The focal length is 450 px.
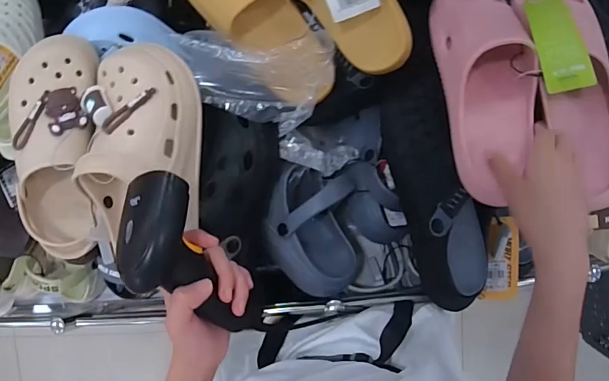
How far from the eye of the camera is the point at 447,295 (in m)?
0.495

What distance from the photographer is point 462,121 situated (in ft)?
1.404

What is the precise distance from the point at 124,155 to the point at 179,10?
269 mm

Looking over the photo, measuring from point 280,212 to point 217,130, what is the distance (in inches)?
4.81

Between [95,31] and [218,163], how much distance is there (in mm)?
219

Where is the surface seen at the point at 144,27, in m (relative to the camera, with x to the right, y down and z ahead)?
(-0.181, -0.201, 0.498)

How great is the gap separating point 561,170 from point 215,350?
326 mm

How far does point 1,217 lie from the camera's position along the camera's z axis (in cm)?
53.5

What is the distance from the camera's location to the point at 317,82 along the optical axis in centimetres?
48.6

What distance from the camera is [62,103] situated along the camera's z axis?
416mm

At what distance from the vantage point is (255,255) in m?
0.548

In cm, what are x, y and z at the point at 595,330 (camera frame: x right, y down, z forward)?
(94.4, 37.4, 115.1)

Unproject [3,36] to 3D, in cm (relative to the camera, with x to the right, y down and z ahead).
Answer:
(-35.3, -20.6, 44.6)

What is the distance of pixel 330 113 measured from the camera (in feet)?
1.872

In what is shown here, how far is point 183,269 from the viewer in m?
0.336

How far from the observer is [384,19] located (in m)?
0.456
